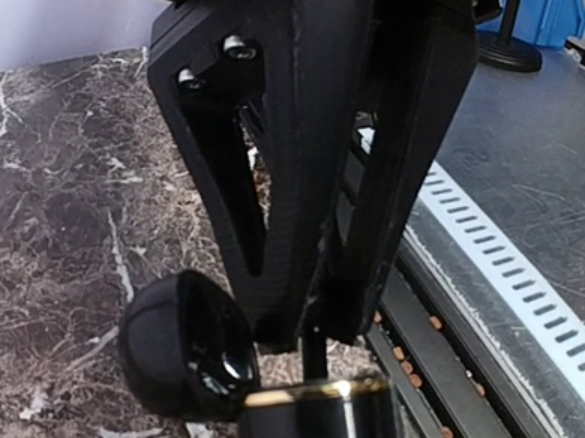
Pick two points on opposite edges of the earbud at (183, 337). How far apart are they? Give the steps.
Physical size ≈ 1.9 cm
Edges: (169, 276), (203, 421)
Size in pixels = √((203 − 169)² + (421 − 276)²) = 149 px
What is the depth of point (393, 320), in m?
0.276
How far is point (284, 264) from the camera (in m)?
0.101
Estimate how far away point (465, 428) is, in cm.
22.6
